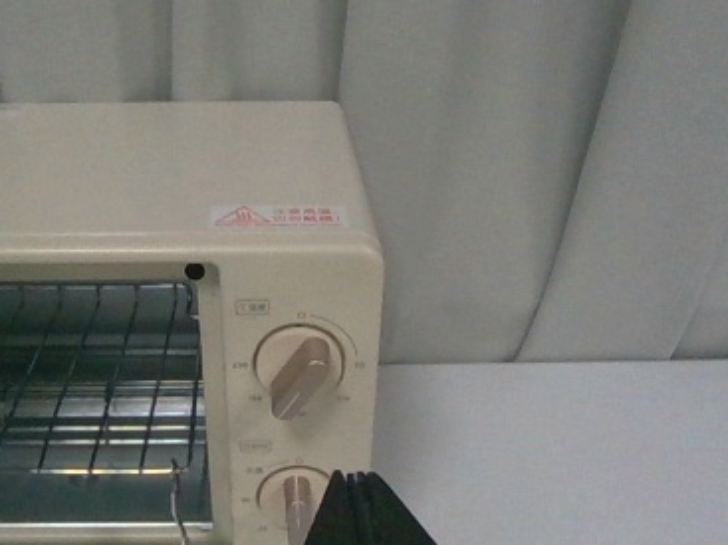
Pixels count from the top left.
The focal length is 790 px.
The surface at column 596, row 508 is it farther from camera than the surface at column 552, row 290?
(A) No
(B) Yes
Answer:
A
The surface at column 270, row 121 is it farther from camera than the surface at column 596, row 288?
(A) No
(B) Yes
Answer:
A
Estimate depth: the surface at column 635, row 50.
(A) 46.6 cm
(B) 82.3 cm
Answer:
A
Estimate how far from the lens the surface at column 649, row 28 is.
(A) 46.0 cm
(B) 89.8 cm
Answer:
A
